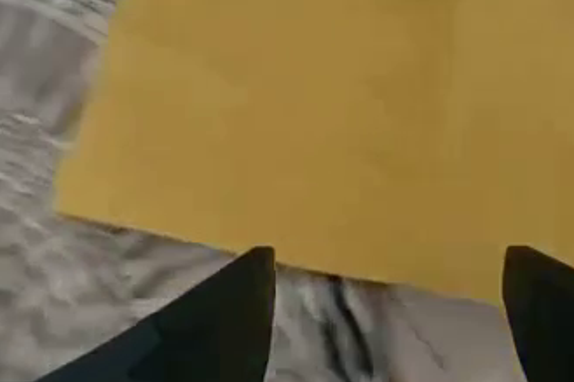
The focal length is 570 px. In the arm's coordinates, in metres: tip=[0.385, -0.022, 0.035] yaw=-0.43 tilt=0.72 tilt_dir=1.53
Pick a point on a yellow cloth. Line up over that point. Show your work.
Yellow cloth: at (464, 53)
Where the gripper would land: (423, 283)
Offset right in the image ≈ 0.015 m
Offset up in the image ≈ 0.062 m
Image right, in the arm's axes = (cos(yaw), sin(yaw)) = (cos(-0.43), sin(-0.43)) = (0.909, -0.417)
Image up, in the arm's axes = (-sin(yaw), cos(yaw)) = (0.417, 0.909)
Move = offset right × image right + offset up × image up = 0.015 × (0.909, -0.417) + 0.062 × (0.417, 0.909) = (0.039, 0.050) m
Target = tip + move = (0.385, -0.022) + (0.039, 0.050) = (0.424, 0.028) m
Distance to move = √(0.039² + 0.050²) = 0.063 m
Lined up before moving (within 0.02 m)? 0.063 ≥ 0.02, so no
